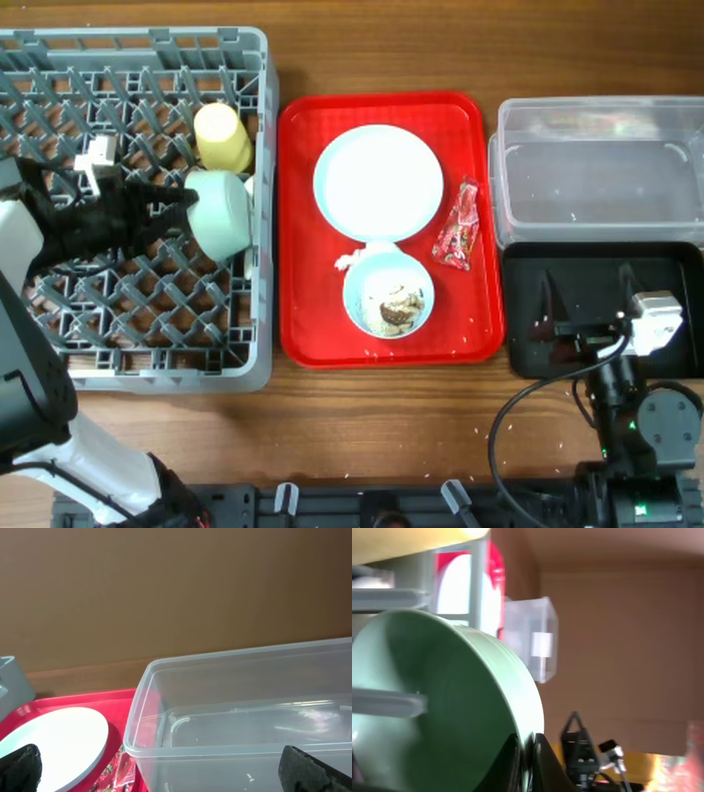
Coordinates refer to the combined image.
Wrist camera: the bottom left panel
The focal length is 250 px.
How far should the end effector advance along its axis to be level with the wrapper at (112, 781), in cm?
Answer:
13.9
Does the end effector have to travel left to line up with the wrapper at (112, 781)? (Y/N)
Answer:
Y
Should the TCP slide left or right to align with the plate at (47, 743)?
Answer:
left
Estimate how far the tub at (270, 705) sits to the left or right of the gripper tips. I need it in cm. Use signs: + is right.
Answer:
16.4
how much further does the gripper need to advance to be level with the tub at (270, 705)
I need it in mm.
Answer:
245
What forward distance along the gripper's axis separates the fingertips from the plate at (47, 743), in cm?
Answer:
23.3
